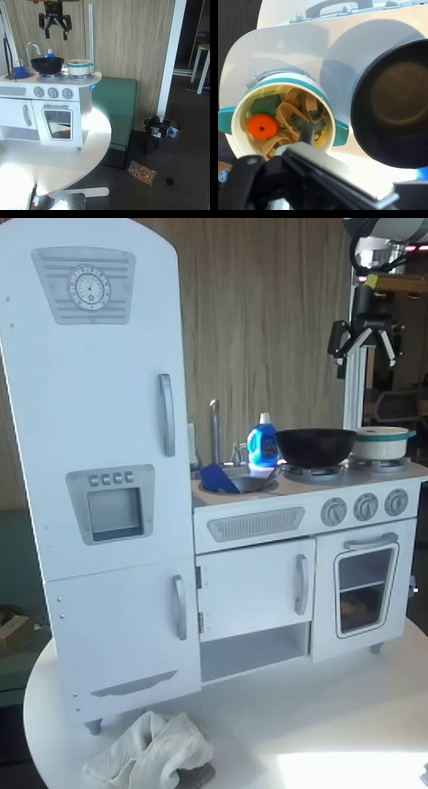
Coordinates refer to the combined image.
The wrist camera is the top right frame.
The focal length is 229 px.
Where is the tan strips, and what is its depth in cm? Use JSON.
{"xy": [311, 103], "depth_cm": 27.3}
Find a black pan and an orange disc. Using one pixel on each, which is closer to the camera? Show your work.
Black pan: at (421, 102), depth ≈ 33.2 cm
Orange disc: at (262, 123), depth ≈ 28.7 cm
Comparison: 28.7 < 33.2
Closer to the camera: orange disc
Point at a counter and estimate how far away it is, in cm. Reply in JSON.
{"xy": [276, 48], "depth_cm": 31.9}
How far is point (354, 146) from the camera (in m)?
0.39
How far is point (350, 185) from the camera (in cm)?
7.9
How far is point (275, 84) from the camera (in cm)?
25.1
